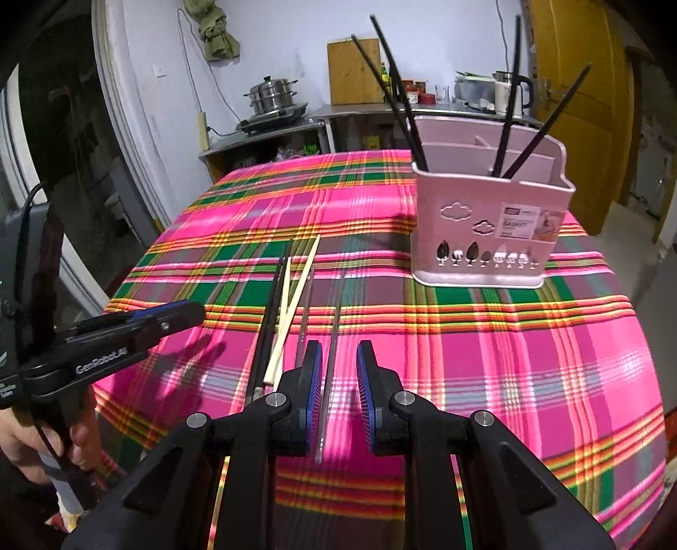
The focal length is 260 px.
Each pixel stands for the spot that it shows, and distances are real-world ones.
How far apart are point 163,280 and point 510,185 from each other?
42.9 cm

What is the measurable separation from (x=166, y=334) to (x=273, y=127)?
131.6 centimetres

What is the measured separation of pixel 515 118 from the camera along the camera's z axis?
817 mm

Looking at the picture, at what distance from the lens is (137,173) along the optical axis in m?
0.97

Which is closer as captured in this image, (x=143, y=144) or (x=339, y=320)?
(x=339, y=320)

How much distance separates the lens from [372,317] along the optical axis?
0.22 meters

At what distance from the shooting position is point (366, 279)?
0.845 ft

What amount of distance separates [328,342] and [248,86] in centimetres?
182.4

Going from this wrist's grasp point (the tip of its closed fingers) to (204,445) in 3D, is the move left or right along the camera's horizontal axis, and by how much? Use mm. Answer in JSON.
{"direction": "left", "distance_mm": 39}

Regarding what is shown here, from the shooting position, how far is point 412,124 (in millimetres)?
170

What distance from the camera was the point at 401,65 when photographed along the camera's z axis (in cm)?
109.4

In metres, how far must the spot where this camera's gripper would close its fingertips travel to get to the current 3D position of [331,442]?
0.07

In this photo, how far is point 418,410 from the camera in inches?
2.86

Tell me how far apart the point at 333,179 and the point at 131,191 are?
178.3 cm

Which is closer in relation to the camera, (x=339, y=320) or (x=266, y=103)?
(x=339, y=320)

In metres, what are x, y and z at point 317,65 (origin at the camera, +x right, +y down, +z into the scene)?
(-0.120, -1.347, 1.180)

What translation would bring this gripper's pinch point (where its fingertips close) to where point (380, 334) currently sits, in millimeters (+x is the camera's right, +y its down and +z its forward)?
(34, 5, 81)

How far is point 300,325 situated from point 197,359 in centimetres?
10.9

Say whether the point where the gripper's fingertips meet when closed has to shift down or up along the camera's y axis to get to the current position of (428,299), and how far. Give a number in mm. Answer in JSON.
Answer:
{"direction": "up", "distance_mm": 23}

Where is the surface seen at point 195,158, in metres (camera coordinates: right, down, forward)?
(-0.791, -0.701, 1.174)

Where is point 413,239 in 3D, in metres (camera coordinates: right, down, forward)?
(0.087, -0.052, 0.285)

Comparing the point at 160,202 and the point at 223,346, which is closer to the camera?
the point at 223,346

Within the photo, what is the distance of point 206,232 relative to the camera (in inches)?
15.62

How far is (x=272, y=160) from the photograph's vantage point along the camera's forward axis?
4.324ft

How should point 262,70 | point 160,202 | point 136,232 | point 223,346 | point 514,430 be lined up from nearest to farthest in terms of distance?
point 514,430 → point 223,346 → point 160,202 → point 262,70 → point 136,232

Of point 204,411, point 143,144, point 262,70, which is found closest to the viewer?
point 204,411

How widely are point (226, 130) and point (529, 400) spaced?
1.87 metres
